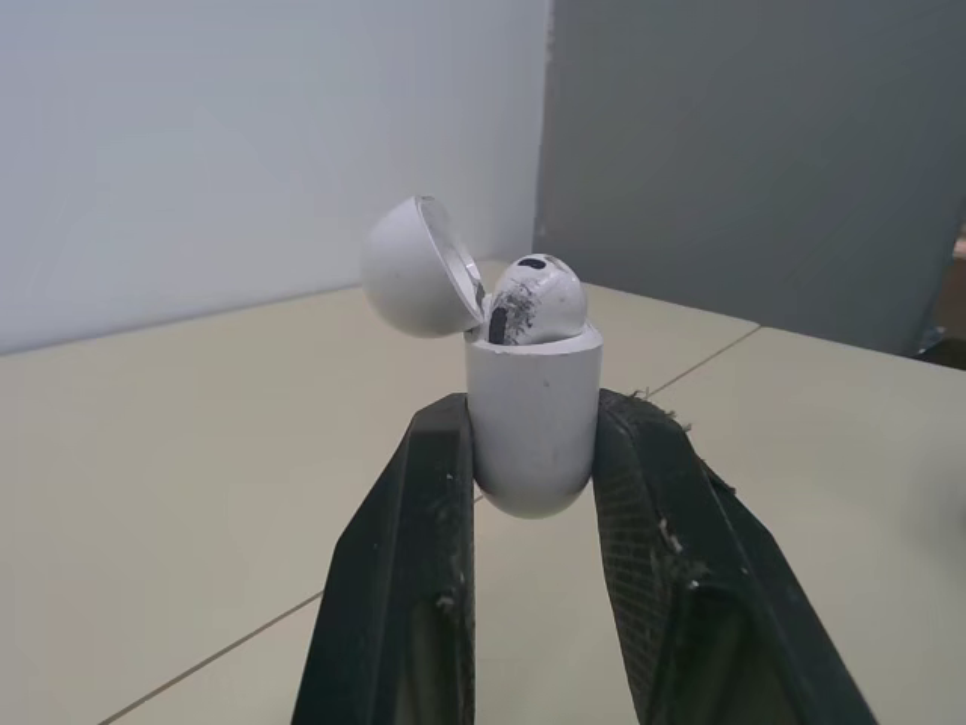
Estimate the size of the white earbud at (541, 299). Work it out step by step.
Real span ≈ 1.3 cm
Opposite edges: (492, 299), (584, 299)
Span in pixels = 584 − 492 = 92 px
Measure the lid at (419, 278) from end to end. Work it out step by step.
Real span ≈ 1.8 cm
Opposite edges: (385, 216), (450, 332)
Span in pixels = √((450 − 385)² + (332 − 216)²) = 133 px
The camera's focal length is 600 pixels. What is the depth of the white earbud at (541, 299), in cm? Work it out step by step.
Depth = focal length × real span / span in pixels = 600 × 1.3 / 92 = 8.5 cm
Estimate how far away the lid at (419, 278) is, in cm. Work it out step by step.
Depth = focal length × real span / span in pixels = 600 × 1.8 / 133 = 8.1 cm
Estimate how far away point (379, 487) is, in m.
0.072
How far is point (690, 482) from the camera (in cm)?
6.8
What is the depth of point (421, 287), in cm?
7.9
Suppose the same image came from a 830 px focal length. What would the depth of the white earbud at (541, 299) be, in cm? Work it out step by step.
Depth = focal length × real span / span in pixels = 830 × 1.3 / 92 = 11.7 cm
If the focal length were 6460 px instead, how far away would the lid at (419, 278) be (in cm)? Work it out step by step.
Depth = focal length × real span / span in pixels = 6460 × 1.8 / 133 = 87.4 cm
